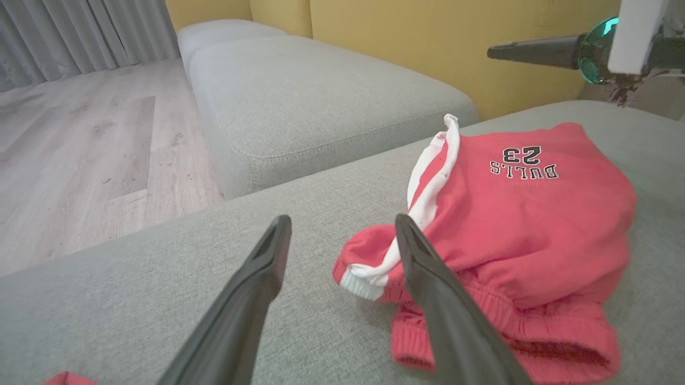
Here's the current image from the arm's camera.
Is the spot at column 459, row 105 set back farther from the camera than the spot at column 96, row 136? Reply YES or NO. NO
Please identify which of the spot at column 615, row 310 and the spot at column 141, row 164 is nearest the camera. the spot at column 615, row 310
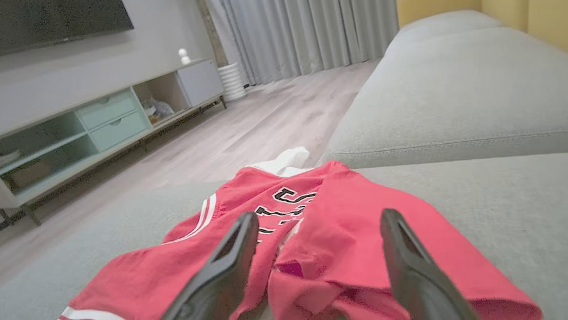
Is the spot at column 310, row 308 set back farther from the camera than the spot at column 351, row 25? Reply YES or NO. NO
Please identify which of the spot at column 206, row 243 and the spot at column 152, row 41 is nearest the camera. the spot at column 206, row 243
